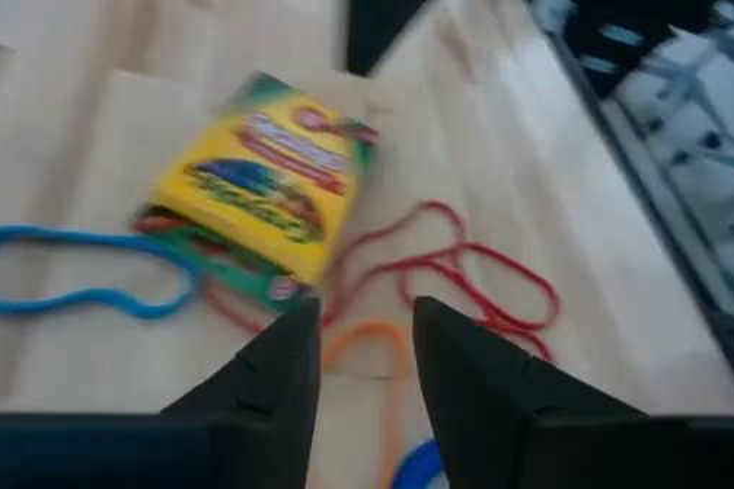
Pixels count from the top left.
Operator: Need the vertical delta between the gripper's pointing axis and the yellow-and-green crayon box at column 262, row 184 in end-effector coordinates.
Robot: up by 8 millimetres
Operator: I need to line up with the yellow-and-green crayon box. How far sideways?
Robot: left by 37 millimetres
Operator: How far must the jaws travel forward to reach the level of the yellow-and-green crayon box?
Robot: approx. 92 millimetres
